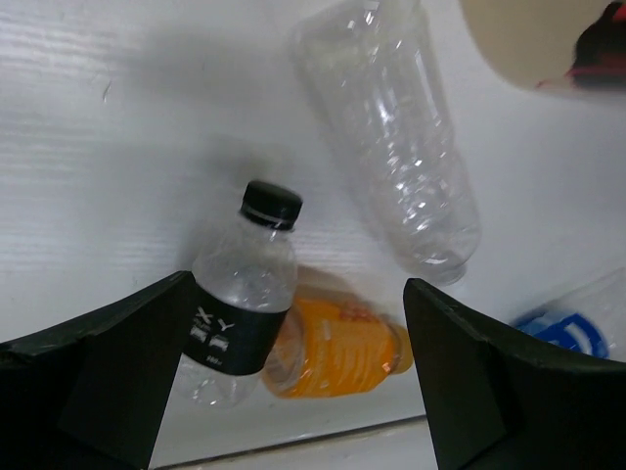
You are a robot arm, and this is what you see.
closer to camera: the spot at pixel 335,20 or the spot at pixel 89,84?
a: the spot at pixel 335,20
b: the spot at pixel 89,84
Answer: b
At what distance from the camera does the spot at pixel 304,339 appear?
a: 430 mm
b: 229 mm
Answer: b
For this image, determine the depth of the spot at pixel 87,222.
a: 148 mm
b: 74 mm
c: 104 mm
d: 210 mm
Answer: d
